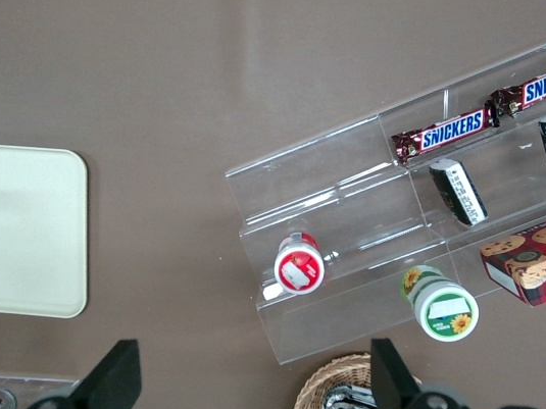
### Using depth, how far is the spot at pixel [137, 311] from the spot at pixel [450, 116]?
~532 mm

### What distance is the spot at pixel [422, 271] from the camera at?
~391 mm

### Let me check the distance from the spot at pixel [251, 376] to the spot at pixel [293, 206].
~275 mm

### Is the distance from the camera to the spot at pixel [137, 311] smaller than the distance from the camera to the spot at pixel [450, 116]? Yes or no?
no

### In three-dimensional space, how far apart are the spot at pixel [266, 216] and the spot at pixel [215, 162]?
~107 mm

### please estimate depth for the spot at pixel [266, 216]
~584 mm

### Find the depth of the spot at pixel [293, 206].
~578 mm

### From where this photo was taken, how far away is the spot at pixel [215, 162]?
~585 mm

